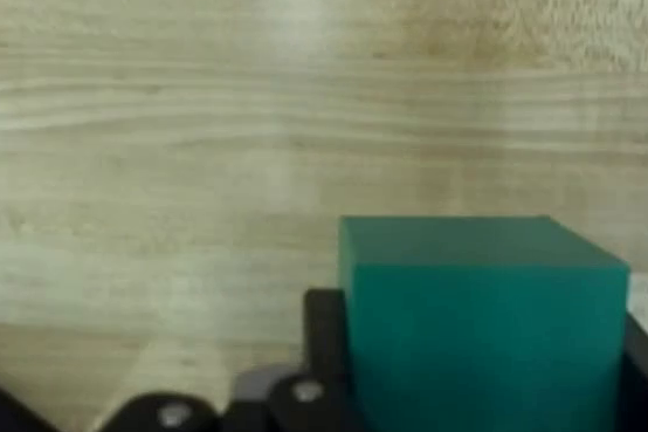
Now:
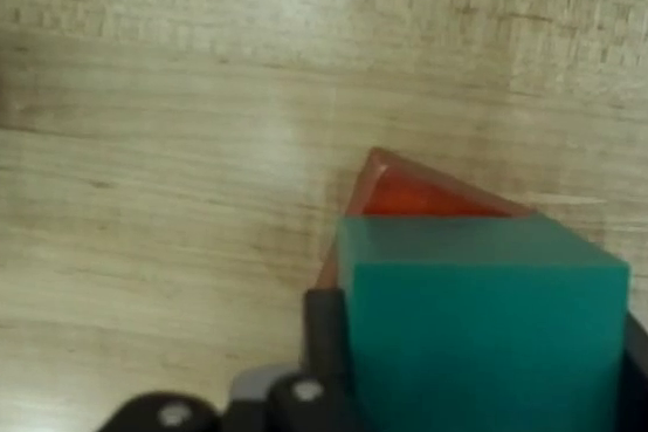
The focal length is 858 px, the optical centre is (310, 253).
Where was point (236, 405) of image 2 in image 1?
on the gripper
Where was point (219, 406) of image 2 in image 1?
on the gripper
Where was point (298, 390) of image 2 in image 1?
on the gripper
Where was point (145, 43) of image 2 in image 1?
out of view
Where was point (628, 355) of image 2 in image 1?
on the gripper
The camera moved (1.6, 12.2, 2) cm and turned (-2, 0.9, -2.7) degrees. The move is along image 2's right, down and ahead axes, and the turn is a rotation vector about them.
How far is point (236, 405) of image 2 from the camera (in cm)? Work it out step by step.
Match in image 1: it moves with the camera, so can't triangulate
Depth ≈ 12.9 cm
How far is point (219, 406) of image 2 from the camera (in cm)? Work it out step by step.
Match in image 1: it moves with the camera, so can't triangulate
Depth ≈ 25.0 cm
